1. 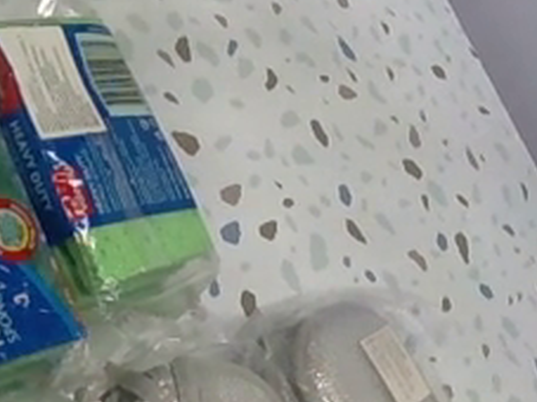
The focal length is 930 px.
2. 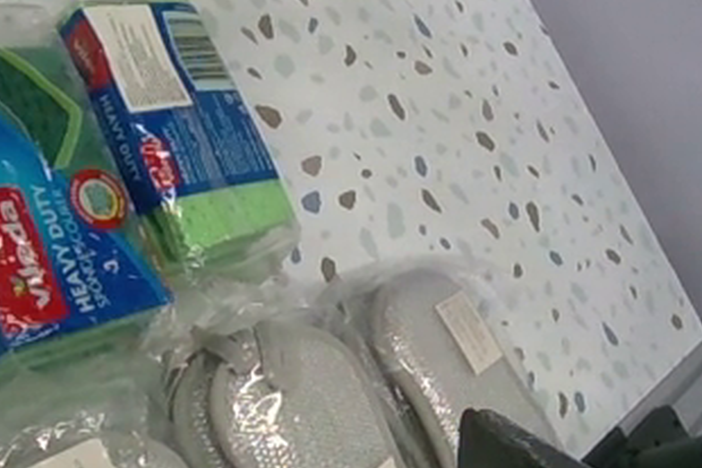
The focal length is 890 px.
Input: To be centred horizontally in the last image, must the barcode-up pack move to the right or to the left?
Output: right
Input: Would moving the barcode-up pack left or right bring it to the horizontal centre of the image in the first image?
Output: right
